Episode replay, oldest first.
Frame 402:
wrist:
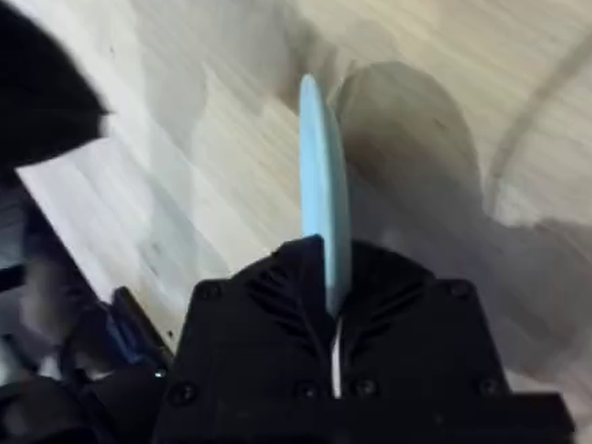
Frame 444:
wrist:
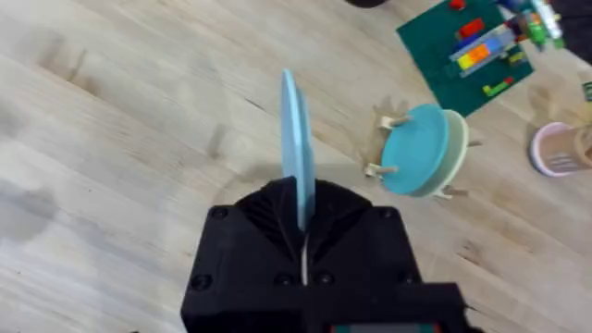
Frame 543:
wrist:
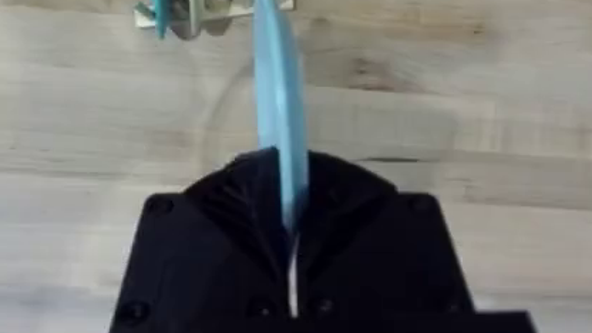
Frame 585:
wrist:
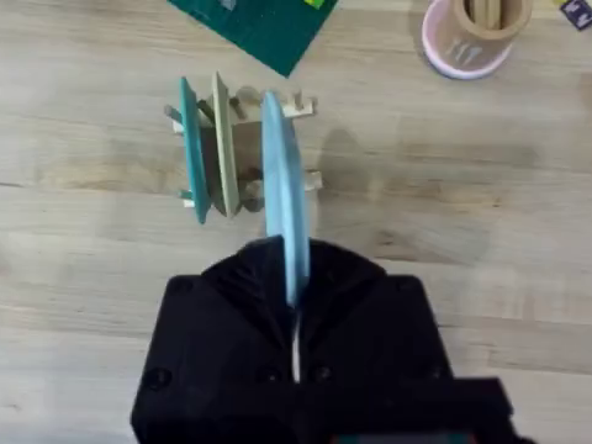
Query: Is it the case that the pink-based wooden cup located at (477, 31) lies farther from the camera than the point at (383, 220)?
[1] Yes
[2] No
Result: [2]
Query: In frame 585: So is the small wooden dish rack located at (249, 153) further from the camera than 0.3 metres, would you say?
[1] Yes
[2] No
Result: [1]
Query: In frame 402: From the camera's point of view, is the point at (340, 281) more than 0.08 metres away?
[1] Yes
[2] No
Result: [1]
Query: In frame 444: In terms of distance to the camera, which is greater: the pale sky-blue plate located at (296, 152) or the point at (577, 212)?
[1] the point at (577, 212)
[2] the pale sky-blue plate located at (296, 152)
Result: [1]
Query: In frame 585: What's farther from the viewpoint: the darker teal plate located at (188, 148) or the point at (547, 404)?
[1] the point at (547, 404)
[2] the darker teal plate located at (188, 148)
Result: [1]
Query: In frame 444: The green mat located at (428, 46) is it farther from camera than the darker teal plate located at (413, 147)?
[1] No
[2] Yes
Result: [2]
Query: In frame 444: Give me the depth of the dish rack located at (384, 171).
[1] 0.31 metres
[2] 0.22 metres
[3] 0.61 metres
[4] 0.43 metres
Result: [4]
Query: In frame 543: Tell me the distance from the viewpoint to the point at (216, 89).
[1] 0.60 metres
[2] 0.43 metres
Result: [2]
